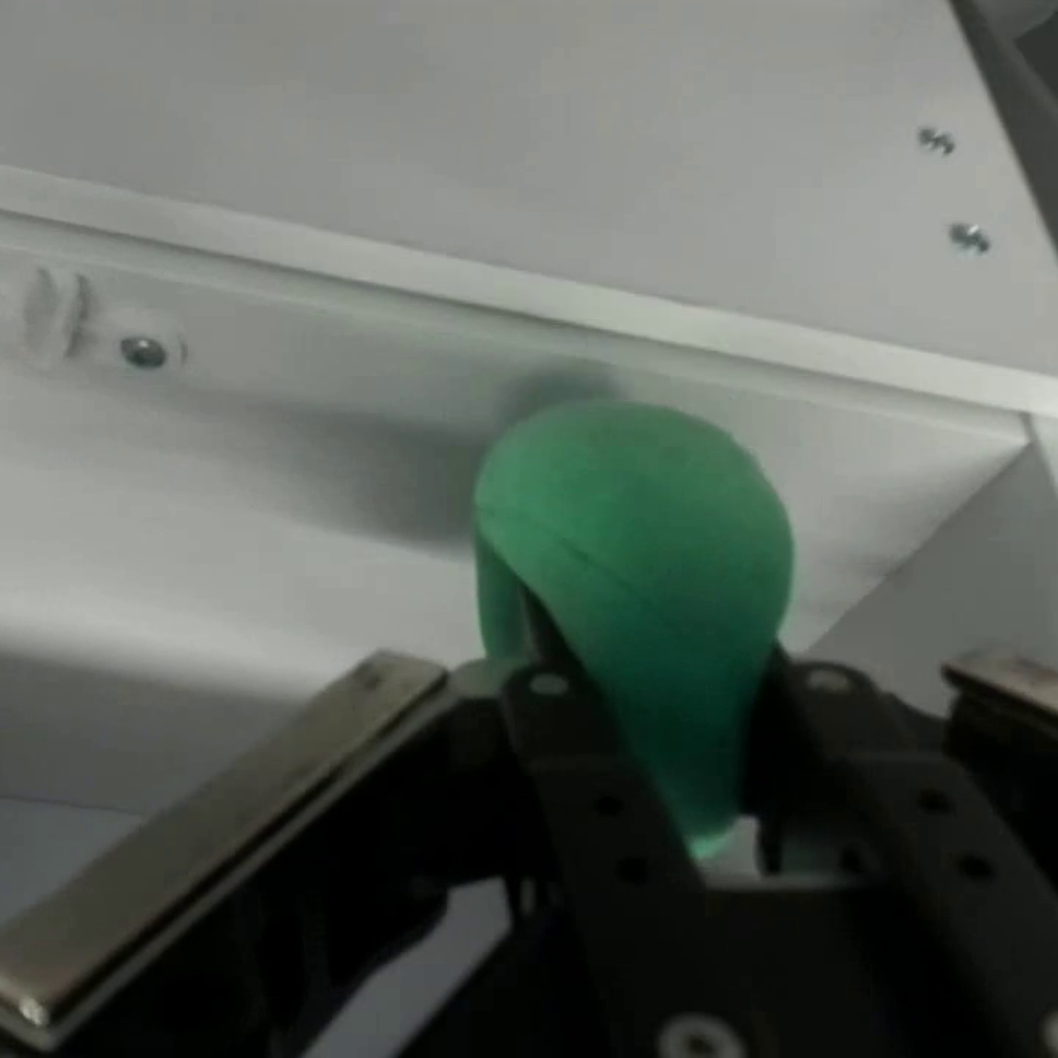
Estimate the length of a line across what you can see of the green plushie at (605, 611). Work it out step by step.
Actual span ≈ 4.4 cm
Opposite edges: (477, 581), (771, 652)
Span in the image = √((771 - 477)² + (652 - 581)²) = 302 px
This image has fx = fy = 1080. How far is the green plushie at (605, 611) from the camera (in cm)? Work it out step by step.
Depth = focal length · actual span / span in the image = 1080 · 4.4 / 302 = 15.7 cm
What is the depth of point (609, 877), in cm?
8.7
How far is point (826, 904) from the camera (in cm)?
9.4
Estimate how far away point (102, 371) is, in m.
0.196
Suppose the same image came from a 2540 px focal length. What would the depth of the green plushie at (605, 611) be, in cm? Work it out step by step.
Depth = focal length · actual span / span in the image = 2540 · 4.4 / 302 = 37.0 cm
